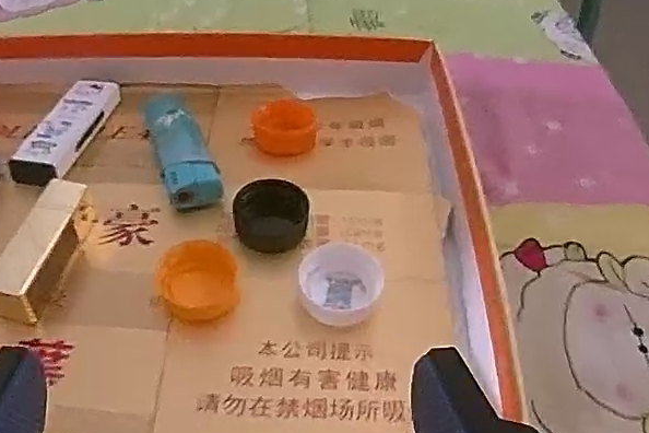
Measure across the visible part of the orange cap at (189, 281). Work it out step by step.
True span ≈ 3.0 cm
Edge pixels: (156, 281), (236, 281)
Apparent span = 236 - 156 = 80 px
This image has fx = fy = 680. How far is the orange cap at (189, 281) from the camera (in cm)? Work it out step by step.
Depth = focal length · true span / apparent span = 680 · 3.0 / 80 = 25.5 cm
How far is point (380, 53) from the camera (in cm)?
33.6
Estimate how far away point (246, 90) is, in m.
0.353
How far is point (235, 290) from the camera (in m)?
0.238
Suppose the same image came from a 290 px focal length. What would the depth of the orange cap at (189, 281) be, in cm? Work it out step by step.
Depth = focal length · true span / apparent span = 290 · 3.0 / 80 = 10.9 cm
